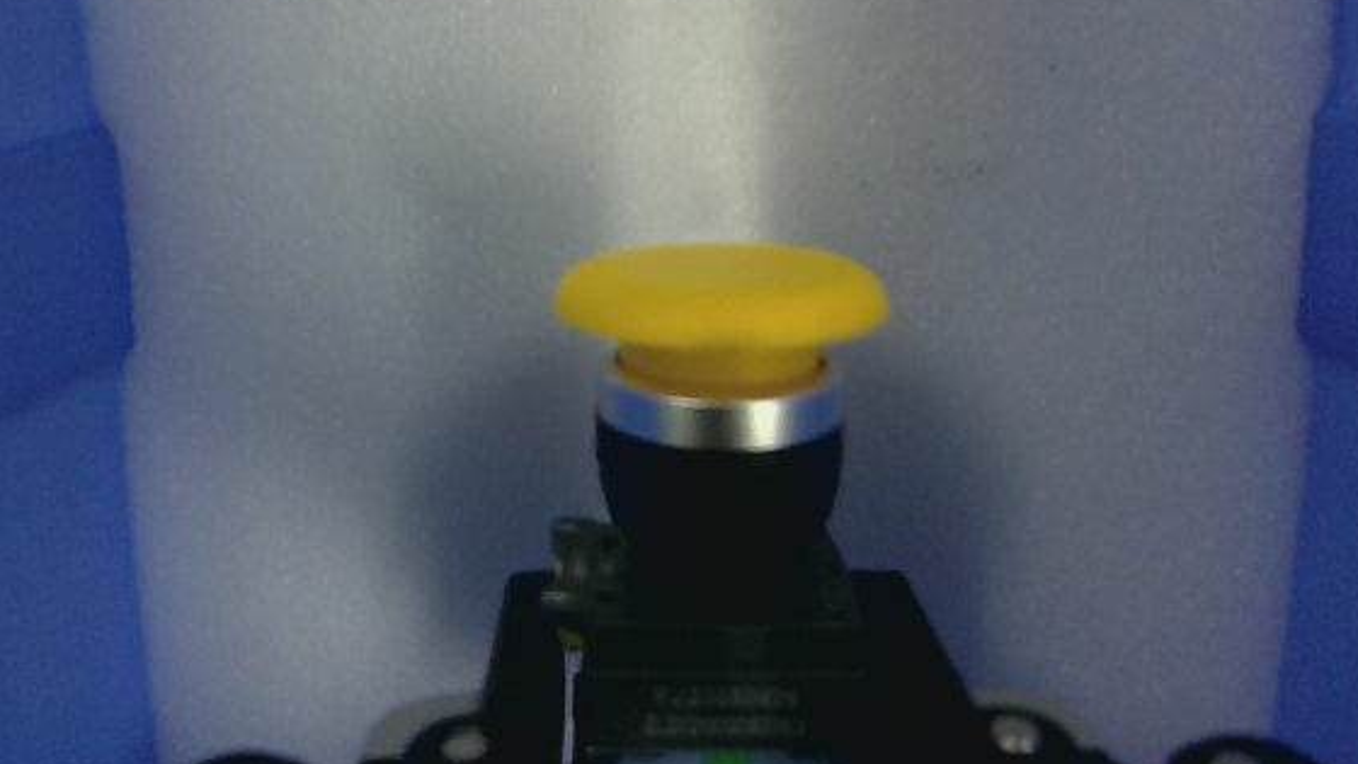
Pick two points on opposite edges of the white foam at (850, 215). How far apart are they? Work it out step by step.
Actual size ≈ 17.3 cm
Opposite edges: (132, 215), (1298, 215)
Apparent size = 1298 − 132 = 1166 px
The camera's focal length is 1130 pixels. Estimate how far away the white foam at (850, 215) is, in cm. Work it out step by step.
Distance from the camera = focal length × actual size / apparent size = 1130 × 17.3 / 1166 = 16.8 cm
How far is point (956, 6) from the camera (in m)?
0.161
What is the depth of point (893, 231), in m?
0.167
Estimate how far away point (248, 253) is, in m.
0.172
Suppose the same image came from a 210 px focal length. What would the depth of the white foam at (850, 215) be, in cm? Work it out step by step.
Distance from the camera = focal length × actual size / apparent size = 210 × 17.3 / 1166 = 3.1 cm
